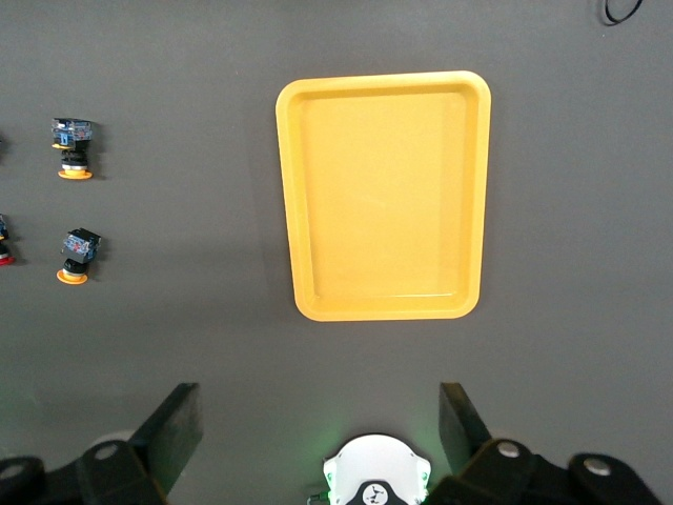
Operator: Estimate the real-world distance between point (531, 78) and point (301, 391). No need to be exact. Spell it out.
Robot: five hundred seventy-two millimetres
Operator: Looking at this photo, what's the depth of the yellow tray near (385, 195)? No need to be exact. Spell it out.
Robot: five hundred sixty-one millimetres
